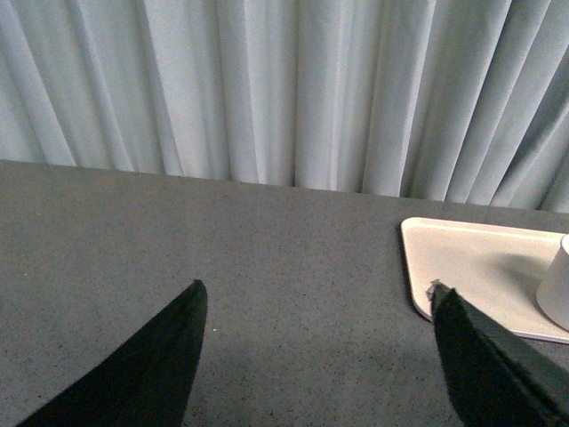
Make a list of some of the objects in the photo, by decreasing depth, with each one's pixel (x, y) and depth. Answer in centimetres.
gray curtain: [458, 100], 54.5 cm
beige tray: [499, 270], 48.4 cm
white cylinder: [552, 296], 40.2 cm

